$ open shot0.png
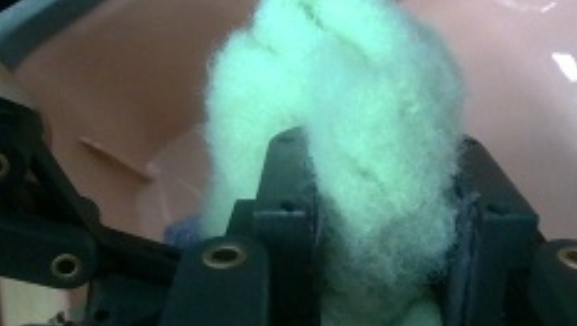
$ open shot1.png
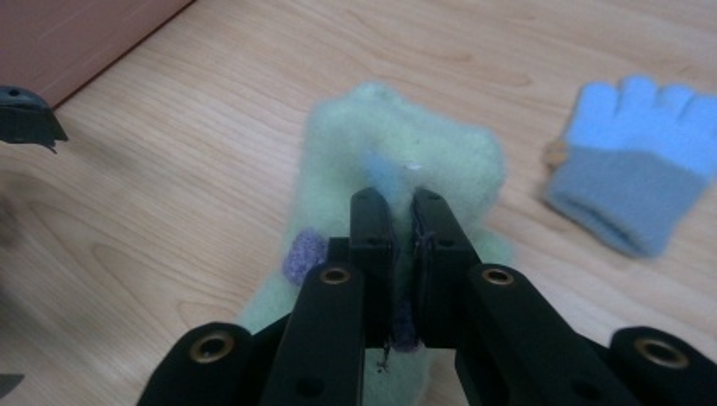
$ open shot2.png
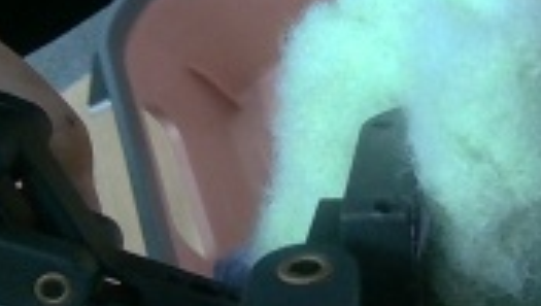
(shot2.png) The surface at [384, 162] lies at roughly 8.0 cm from the camera.
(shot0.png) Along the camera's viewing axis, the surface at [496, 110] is 19.3 cm out.
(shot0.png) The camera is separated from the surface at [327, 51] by 8.2 cm.
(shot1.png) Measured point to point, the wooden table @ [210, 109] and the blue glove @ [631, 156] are 24.3 cm apart.
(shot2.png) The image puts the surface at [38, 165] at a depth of 10.8 cm.
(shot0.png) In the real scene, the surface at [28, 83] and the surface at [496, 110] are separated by 16.6 cm, point to point.
